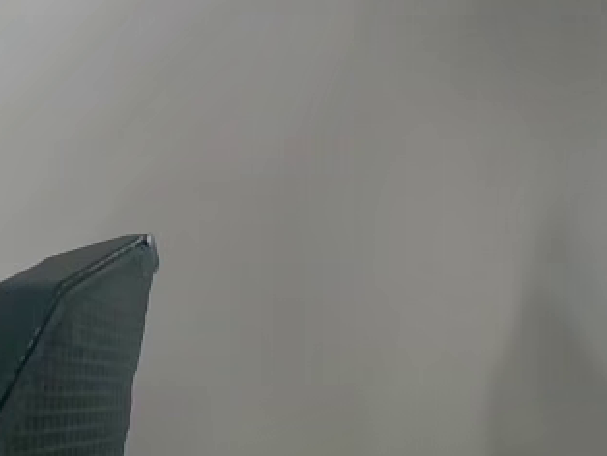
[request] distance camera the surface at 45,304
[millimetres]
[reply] 72 mm.
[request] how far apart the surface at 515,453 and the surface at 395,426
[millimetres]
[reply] 19 mm.
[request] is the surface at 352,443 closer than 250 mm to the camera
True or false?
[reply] True.
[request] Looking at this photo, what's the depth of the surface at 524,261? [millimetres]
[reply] 143 mm.
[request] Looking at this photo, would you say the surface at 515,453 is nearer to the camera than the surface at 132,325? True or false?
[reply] False.
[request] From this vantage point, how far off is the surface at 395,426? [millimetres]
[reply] 122 mm.
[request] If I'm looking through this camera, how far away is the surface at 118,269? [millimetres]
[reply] 90 mm.
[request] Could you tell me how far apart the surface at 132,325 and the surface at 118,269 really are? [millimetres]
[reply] 8 mm.
